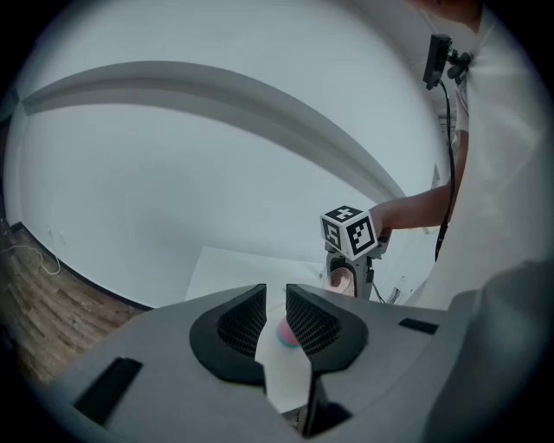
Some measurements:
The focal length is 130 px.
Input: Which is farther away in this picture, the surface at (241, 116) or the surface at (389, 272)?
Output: the surface at (389, 272)
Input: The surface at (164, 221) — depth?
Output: about 531 millimeters
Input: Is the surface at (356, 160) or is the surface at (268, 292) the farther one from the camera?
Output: the surface at (356, 160)
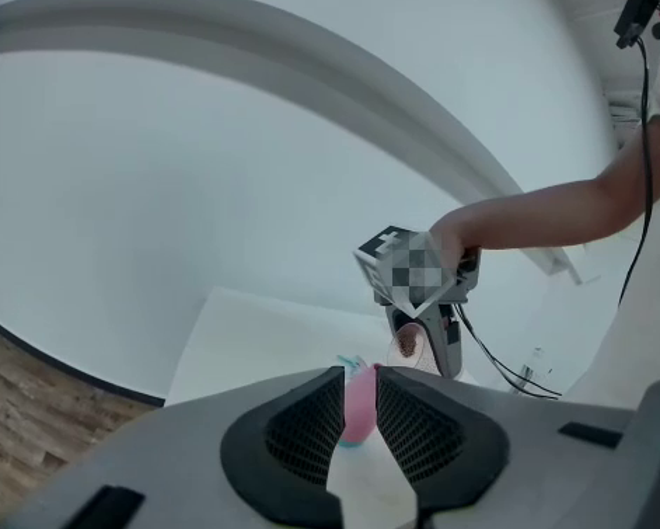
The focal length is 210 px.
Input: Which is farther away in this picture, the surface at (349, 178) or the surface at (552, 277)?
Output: the surface at (552, 277)
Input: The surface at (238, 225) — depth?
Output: about 601 millimeters
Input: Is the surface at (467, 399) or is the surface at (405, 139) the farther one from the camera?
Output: the surface at (405, 139)
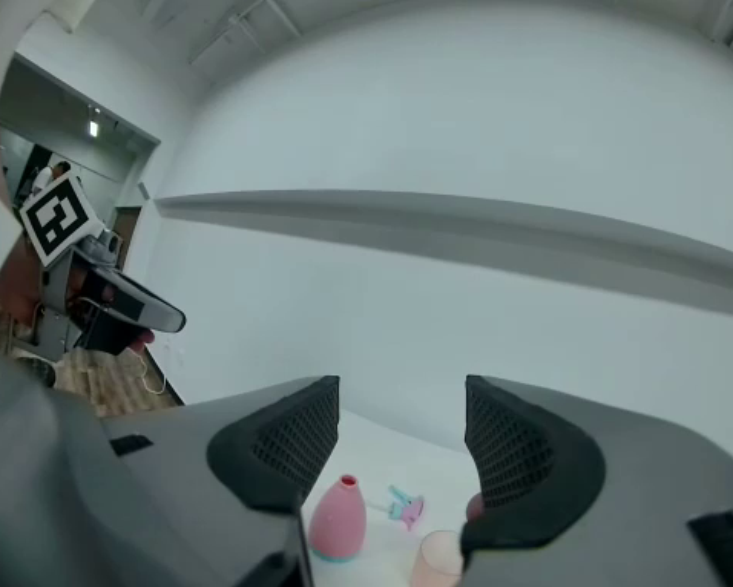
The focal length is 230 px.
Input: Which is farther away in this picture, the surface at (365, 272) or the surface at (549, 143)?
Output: the surface at (365, 272)
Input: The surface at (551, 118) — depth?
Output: about 460 millimeters
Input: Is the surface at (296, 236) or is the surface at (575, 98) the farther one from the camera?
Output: the surface at (296, 236)
